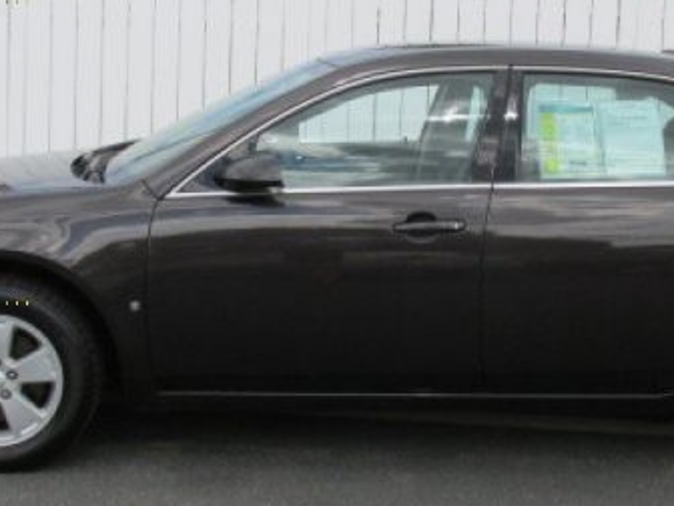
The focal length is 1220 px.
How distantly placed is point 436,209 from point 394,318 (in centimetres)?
40

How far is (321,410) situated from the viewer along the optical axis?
439 cm

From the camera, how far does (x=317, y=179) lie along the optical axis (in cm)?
428

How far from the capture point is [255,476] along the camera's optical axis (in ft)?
14.4

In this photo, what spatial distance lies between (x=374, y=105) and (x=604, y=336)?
116 cm

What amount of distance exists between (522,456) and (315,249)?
1.20 meters

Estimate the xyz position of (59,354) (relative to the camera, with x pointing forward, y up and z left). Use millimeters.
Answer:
(4241, -343, 945)

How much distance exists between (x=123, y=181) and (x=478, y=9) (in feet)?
12.4

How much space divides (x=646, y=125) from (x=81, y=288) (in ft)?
6.82

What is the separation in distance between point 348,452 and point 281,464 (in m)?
0.28

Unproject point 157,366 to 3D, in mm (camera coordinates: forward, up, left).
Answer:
(4267, -389, 616)

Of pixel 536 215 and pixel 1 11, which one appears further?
pixel 1 11

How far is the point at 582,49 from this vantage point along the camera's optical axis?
4.48 meters

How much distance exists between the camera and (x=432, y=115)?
4.35 metres

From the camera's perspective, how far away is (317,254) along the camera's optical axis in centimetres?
417

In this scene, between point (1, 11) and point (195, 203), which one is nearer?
point (195, 203)

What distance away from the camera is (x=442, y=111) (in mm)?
4354

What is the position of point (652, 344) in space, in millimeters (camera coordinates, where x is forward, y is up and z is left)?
(4246, -321, -1112)

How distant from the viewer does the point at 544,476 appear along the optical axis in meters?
4.43

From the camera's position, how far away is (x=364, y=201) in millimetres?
4213

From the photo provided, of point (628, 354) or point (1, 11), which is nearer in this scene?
point (628, 354)
